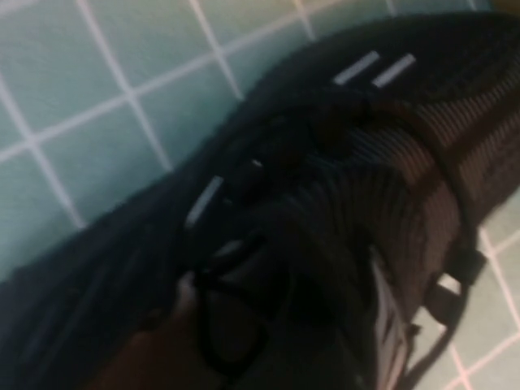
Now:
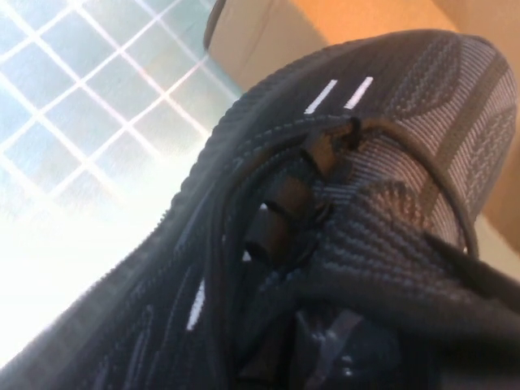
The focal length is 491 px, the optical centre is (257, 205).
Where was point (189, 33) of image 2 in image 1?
out of view
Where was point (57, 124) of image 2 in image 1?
out of view
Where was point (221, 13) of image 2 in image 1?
out of view
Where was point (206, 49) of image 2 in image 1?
out of view
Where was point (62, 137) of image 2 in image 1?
out of view
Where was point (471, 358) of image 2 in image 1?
on the gripper
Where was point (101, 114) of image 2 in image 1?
out of view
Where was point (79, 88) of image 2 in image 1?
out of view
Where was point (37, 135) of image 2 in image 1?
out of view
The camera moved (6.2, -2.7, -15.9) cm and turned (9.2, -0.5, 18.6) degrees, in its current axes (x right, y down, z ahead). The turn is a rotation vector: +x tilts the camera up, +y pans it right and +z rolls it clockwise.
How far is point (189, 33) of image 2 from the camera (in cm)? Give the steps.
Match in image 1: out of view, so can't triangulate
Depth by eye ≈ 40.8 cm
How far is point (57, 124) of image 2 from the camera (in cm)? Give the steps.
Match in image 1: out of view, so can't triangulate
Depth by eye ≈ 36.9 cm
